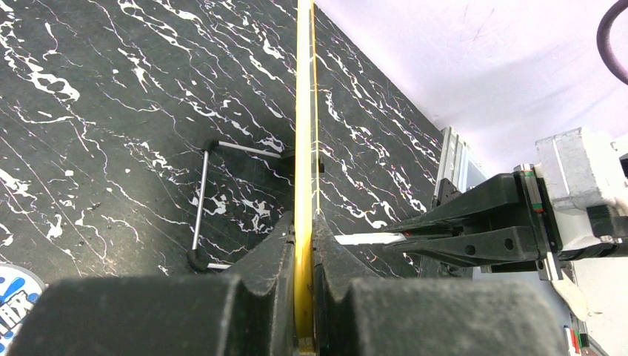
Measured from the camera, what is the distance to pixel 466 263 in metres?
0.284

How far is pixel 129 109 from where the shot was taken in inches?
13.91

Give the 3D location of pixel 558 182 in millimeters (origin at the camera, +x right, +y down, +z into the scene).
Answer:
(133, 0, 168)

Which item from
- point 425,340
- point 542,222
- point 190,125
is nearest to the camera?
point 425,340

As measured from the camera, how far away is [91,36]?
1.192 ft

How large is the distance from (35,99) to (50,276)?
171 millimetres

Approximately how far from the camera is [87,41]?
359mm

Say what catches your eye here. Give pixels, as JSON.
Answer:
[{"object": "thin wire stand", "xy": [201, 201]}]

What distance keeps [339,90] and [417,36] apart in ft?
0.793

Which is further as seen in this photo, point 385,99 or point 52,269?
point 385,99

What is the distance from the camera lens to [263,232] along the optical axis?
0.386m

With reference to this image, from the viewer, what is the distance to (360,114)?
0.610 metres

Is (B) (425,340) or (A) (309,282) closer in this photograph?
(B) (425,340)

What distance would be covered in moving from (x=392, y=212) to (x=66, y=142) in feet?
1.488

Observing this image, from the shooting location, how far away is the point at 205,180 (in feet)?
1.216

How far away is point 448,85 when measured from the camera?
0.731 meters

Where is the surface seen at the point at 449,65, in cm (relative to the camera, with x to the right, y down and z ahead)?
(31.3, -25.5, 70.2)

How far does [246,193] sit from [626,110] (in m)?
0.773
